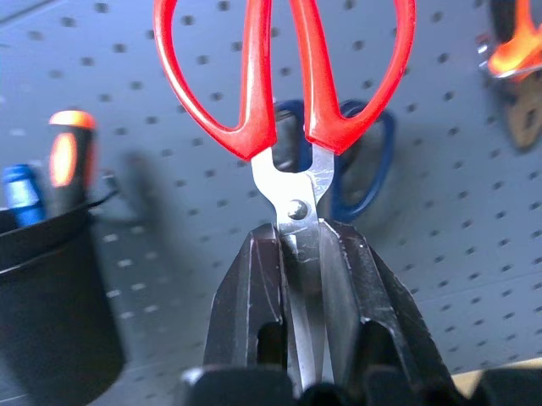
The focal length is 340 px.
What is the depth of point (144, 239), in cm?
25.9
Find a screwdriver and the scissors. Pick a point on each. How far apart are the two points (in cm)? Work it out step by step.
Screwdriver: at (74, 126), depth ≈ 18.5 cm
Scissors: at (294, 194), depth ≈ 10.0 cm
Offset across the image ≈ 12.4 cm
Depth offset = 18.5 - 10.0 = 8.5 cm
Straight-line distance = √(offset across the image² + depth offset²) = √(12.4² + 8.5²) = 15.0 cm
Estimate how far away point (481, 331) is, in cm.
28.2
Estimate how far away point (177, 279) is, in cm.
27.4
